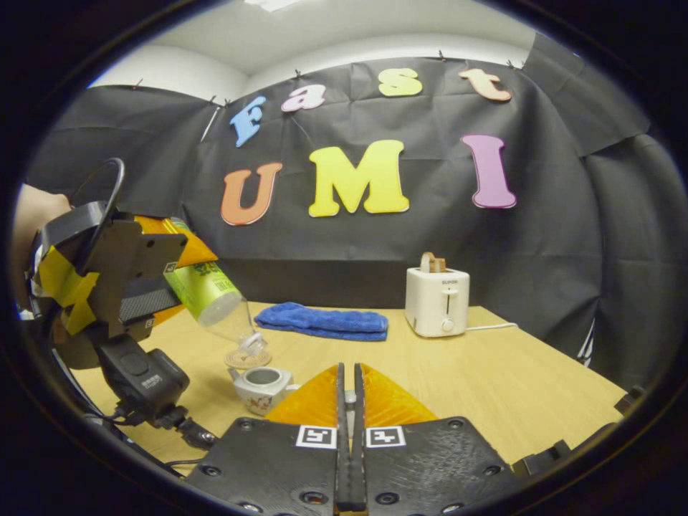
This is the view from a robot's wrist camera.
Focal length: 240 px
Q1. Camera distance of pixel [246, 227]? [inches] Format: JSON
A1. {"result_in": 34.3}

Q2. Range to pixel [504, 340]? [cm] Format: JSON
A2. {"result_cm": 38.3}

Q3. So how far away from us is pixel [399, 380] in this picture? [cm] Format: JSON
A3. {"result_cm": 30.3}

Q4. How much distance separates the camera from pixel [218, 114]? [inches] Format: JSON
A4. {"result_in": 42.3}

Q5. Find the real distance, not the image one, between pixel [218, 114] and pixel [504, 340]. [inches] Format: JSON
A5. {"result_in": 75.3}

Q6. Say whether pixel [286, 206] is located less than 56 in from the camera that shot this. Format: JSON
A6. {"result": true}

